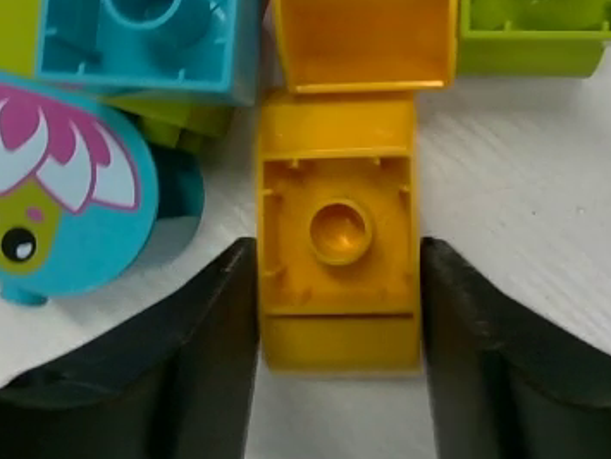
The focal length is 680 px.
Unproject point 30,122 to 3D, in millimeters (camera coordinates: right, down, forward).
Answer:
(-52, -20, 128)

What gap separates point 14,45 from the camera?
12.8 centimetres

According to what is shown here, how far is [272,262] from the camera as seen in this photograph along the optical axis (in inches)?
5.19

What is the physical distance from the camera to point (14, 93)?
129mm

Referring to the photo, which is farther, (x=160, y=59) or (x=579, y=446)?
(x=160, y=59)

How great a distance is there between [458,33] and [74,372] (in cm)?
7.9

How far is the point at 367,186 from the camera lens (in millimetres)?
130

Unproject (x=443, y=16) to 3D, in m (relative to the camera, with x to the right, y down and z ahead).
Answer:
(0.024, -0.037, 0.113)

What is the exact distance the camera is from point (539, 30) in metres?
0.118

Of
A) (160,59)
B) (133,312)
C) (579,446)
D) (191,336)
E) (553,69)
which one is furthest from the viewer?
(133,312)

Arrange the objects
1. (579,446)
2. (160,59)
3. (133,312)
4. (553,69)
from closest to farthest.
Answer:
(579,446) → (160,59) → (553,69) → (133,312)

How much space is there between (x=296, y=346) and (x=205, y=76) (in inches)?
2.15

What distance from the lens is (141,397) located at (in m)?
0.067

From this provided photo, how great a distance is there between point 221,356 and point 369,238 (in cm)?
3.9

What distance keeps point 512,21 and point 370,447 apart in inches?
3.75

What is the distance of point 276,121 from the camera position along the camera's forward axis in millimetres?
130

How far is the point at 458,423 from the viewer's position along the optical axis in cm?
9.4

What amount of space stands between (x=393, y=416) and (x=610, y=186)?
69mm

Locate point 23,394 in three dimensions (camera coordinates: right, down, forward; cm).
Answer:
(-2.6, 1.5, 6.5)

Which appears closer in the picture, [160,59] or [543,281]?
[160,59]

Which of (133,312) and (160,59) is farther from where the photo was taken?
(133,312)

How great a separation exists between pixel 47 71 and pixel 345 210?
0.187 feet

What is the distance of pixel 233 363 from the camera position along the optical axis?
0.363 ft
